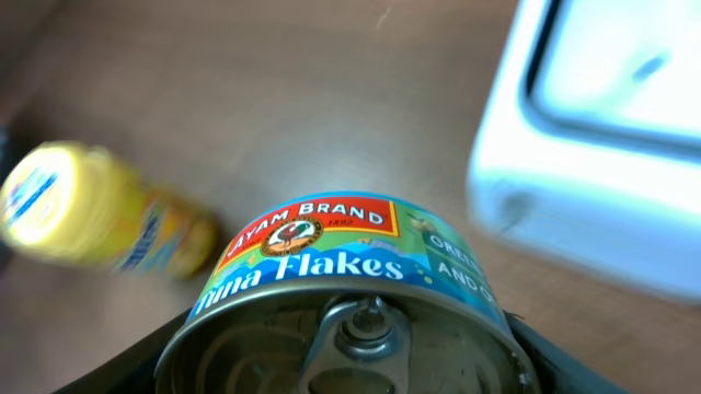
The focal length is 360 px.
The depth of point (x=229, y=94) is 30 cm.
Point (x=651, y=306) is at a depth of 14 cm.
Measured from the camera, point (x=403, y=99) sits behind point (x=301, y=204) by 14 cm.
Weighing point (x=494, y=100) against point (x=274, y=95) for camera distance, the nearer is point (x=494, y=100).
